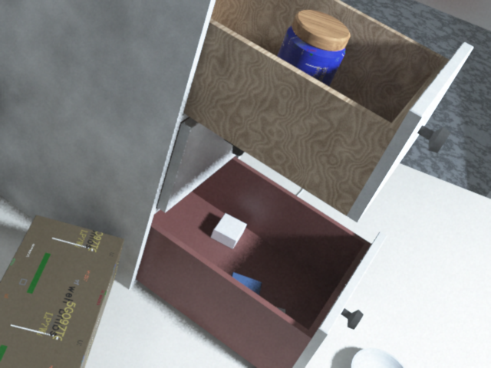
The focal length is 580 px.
- What's the camera depth reading for the block at pixel [229, 231]?
(A) 140.0 cm (B) 226.3 cm (C) 365.9 cm (D) 86.6 cm
- (D)
- Is point [446, 273] or point [112, 294] the nearer one?
(A) point [446, 273] (B) point [112, 294]
- (B)
- camera to point [206, 330] distance pls
(A) 8.2 cm (B) 17.1 cm (C) 75.2 cm (D) 35.9 cm
- (C)
- What's farther from the viewpoint: point [106, 333] or point [244, 264]?
(A) point [244, 264] (B) point [106, 333]
- (A)
- Along the viewing direction, how far away is point [206, 192]?
(A) 20.6 cm (B) 92.0 cm (C) 43.5 cm
- (B)
- Estimate the camera's range to point [83, 278].
(A) 66.1 cm (B) 97.9 cm (C) 44.6 cm (D) 30.1 cm
- (A)
